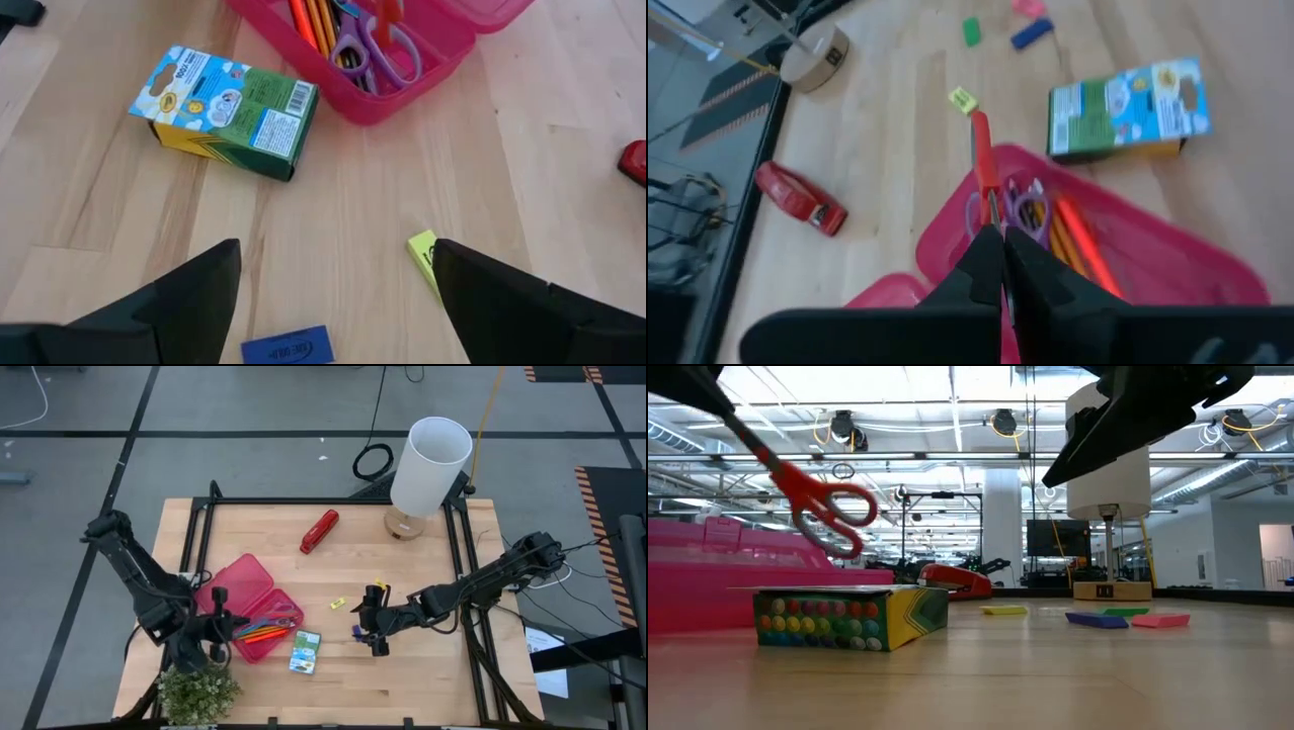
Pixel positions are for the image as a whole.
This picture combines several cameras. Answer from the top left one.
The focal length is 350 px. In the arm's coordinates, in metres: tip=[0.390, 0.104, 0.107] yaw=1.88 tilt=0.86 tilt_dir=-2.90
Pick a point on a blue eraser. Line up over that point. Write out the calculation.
Blue eraser: at (287, 350)
Spot straight below the gripper: (304, 314)
Error right in the picture ≈ -0.010 m
Error up in the picture ≈ -0.021 m
Picture right, in the arm's axes = (cos(yaw), sin(yaw)) = (cos(1.88), sin(1.88)) = (-0.304, 0.953)
Picture up, in the arm's axes = (-sin(yaw), cos(yaw)) = (-0.953, -0.304)
Move = error right × picture right + error up × picture up = -0.010 × (-0.304, 0.953) + (-0.021) × (-0.953, -0.304) = (0.023, -0.003) m
Target = tip + move = (0.390, 0.104) + (0.023, -0.003) = (0.413, 0.101) m
Length of the move = √(0.023² + (-0.003)²) = 0.023 m
Lined up before the move (within 0.02 m)? 0.023 ≥ 0.02, so no
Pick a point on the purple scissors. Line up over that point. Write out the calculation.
Purple scissors: at (371, 49)
Spot straight below the gripper: (304, 314)
Error right in the picture ≈ 0.056 m
Error up in the picture ≈ 0.210 m
Picture right, in the arm's axes = (cos(yaw), sin(yaw)) = (cos(1.88), sin(1.88)) = (-0.304, 0.953)
Picture up, in the arm's axes = (-sin(yaw), cos(yaw)) = (-0.953, -0.304)
Move = error right × picture right + error up × picture up = 0.056 × (-0.304, 0.953) + 0.210 × (-0.953, -0.304) = (-0.217, -0.010) m
Target = tip + move = (0.390, 0.104) + (-0.217, -0.010) = (0.173, 0.094) m
Length of the move = √((-0.217)² + (-0.010)²) = 0.217 m
Lined up before the move (within 0.02 m)? 0.217 ≥ 0.02, so no
